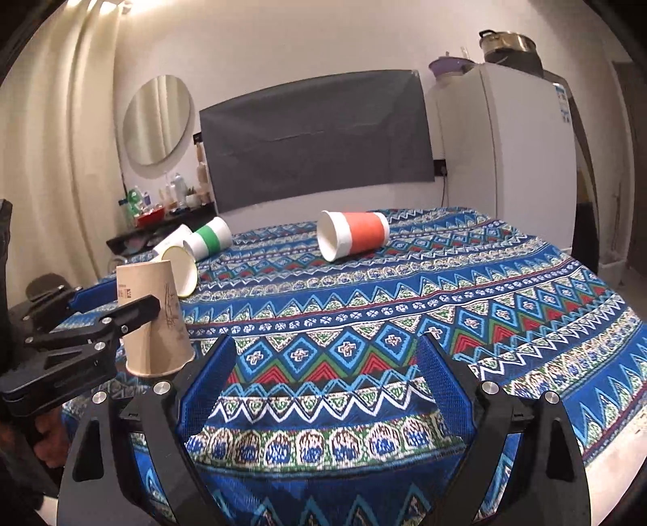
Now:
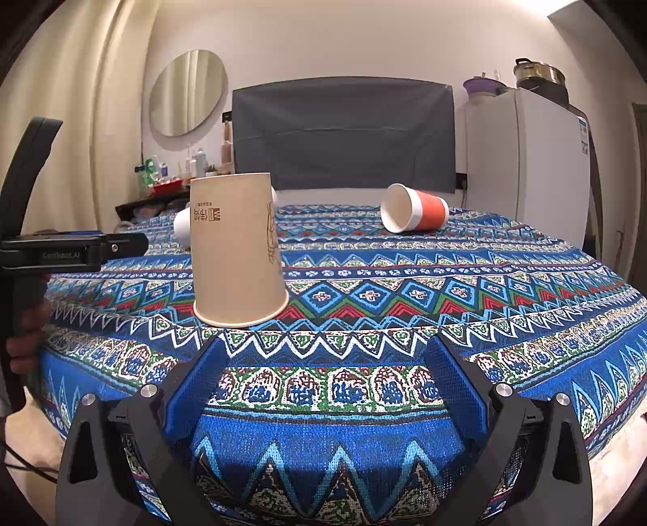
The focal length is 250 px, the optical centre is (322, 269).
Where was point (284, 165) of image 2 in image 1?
[258, 178]
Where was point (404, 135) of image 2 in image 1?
[374, 130]
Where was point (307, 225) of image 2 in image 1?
[252, 259]
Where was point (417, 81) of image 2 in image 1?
[381, 71]
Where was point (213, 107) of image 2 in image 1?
[183, 130]
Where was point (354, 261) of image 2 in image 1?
[265, 312]
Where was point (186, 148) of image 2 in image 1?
[164, 175]
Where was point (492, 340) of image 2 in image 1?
[340, 418]
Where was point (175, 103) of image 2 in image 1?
[147, 132]
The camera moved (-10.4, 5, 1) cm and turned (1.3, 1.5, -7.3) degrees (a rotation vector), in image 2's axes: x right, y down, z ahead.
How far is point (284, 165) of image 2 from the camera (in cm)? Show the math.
Match in image 1: (258, 178)
Lens distortion: too large to triangulate
Estimated depth ~ 118.0 cm
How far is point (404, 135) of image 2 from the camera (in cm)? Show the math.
Match in image 1: (374, 130)
Lens distortion: too large to triangulate
Estimated depth ~ 106.9 cm
